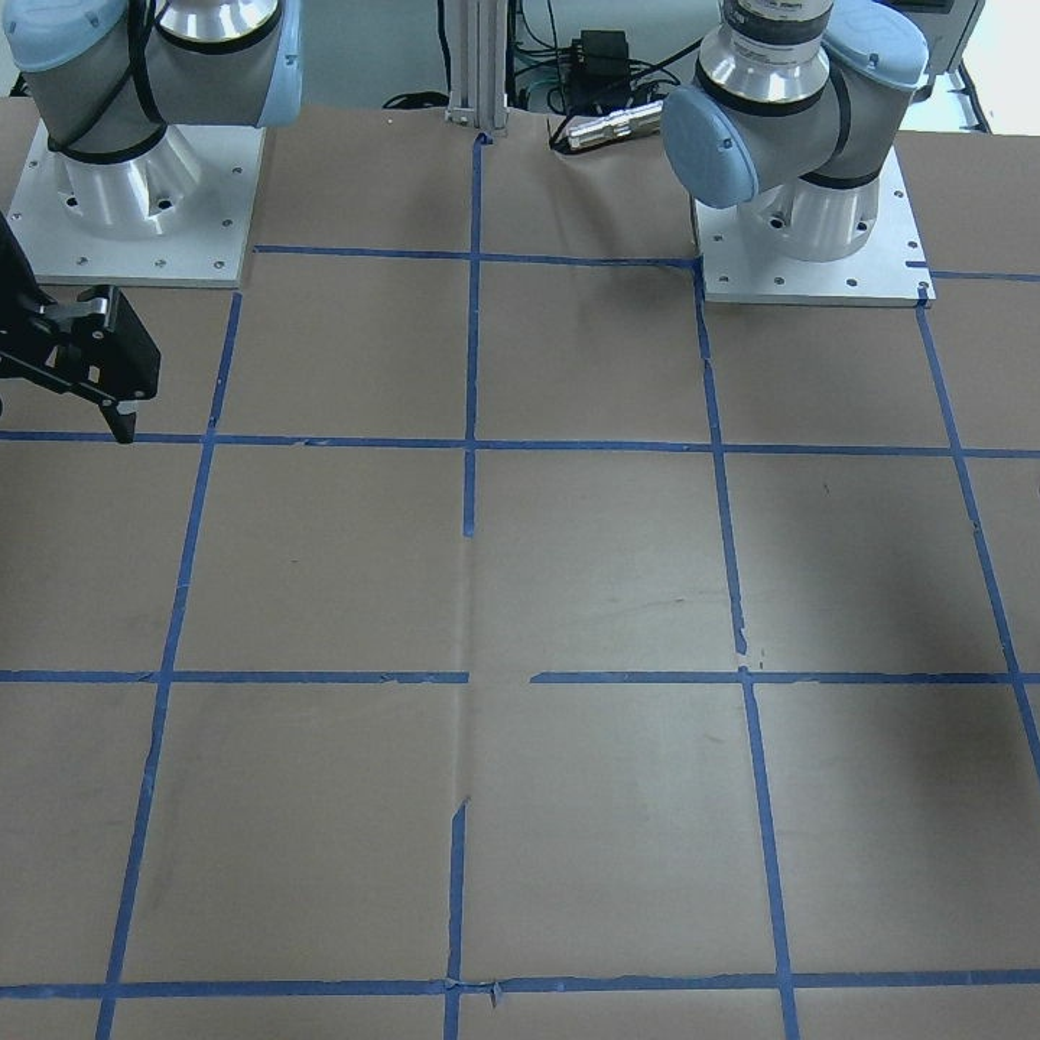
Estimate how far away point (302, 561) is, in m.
0.902
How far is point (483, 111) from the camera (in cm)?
117.2
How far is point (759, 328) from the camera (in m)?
1.059
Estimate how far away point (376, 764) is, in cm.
80.9
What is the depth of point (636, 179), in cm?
115.5
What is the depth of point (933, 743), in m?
0.843
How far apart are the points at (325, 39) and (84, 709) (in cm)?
195.0
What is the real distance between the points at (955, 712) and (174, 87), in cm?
89.3
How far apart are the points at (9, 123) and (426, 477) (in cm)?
69.1
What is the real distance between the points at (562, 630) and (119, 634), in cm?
38.0
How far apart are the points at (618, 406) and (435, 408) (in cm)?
18.2
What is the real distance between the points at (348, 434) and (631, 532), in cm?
28.9
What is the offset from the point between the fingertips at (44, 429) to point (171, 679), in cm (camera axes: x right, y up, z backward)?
-3.3, -18.1, -27.8
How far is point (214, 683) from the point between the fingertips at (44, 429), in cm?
33.5
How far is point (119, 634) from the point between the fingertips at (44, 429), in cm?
34.5
